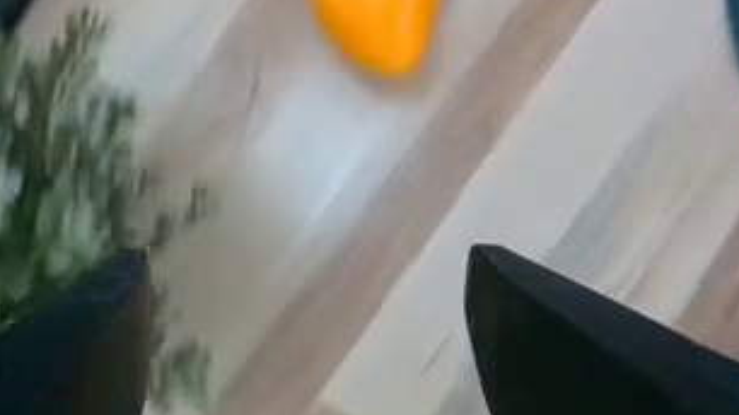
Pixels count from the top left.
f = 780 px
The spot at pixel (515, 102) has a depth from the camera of 0.353 meters.
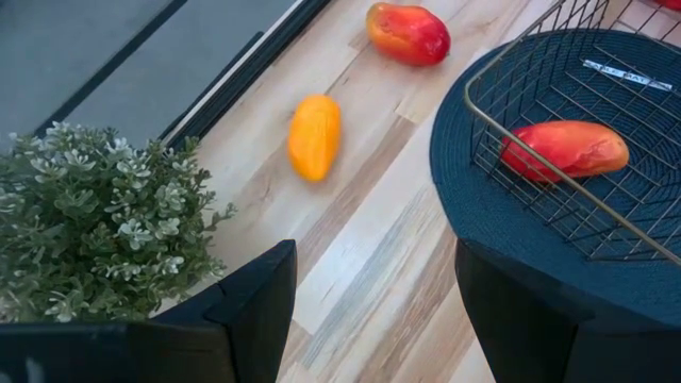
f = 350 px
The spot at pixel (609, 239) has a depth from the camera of 0.351 meters.
